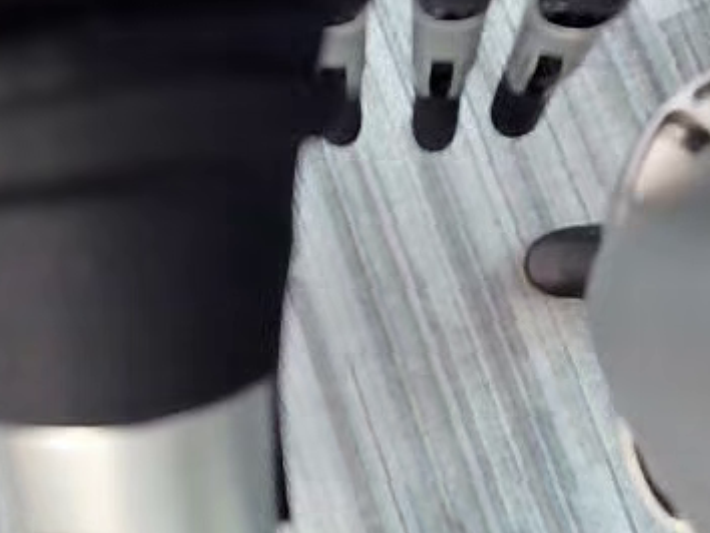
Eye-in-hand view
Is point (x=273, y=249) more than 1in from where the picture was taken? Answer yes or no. yes
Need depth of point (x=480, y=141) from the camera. about 59.5cm
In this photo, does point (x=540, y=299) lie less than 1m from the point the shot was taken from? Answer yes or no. yes
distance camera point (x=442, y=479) about 56.8cm
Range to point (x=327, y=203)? about 63.2cm
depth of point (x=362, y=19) about 11.3cm
